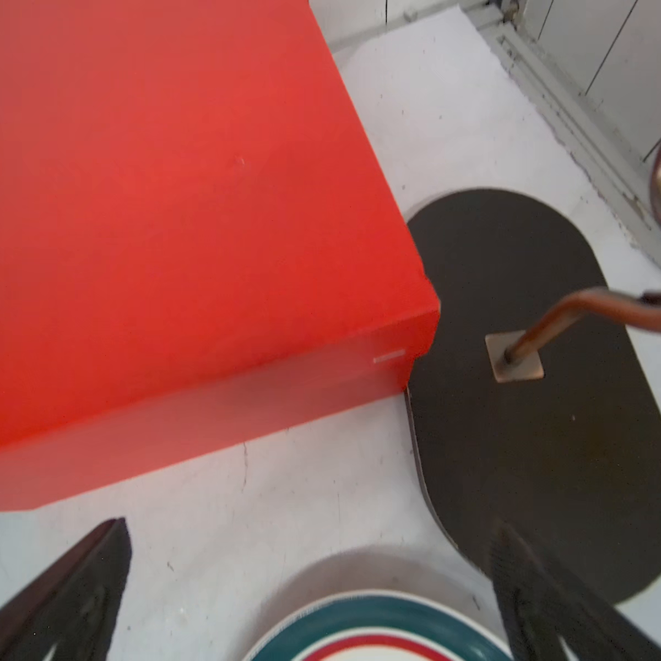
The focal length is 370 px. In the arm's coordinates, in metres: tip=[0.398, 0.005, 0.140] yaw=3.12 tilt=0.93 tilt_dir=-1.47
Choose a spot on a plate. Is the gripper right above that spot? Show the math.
Plate: pixel (364, 623)
Going straight down, the gripper lands at: (347, 532)
Offset right in the picture: about 0.008 m
Offset up in the picture: about -0.036 m
Picture right, in the arm's axes = (cos(yaw), sin(yaw)) = (cos(3.12), sin(3.12)) = (-1.000, 0.022)
Picture up, in the arm's axes = (-sin(yaw), cos(yaw)) = (-0.022, -1.000)
Move = offset right * picture right + offset up * picture up = 0.008 * (-1.000, 0.022) + (-0.036) * (-0.022, -1.000) = (-0.007, 0.036) m
Target = tip + move = (0.398, 0.005) + (-0.007, 0.036) = (0.391, 0.041) m
Distance to move = sqrt((-0.007)^2 + 0.036^2) = 0.037 m
Lined up (within 0.02 m)? 0.037 >= 0.02, so no
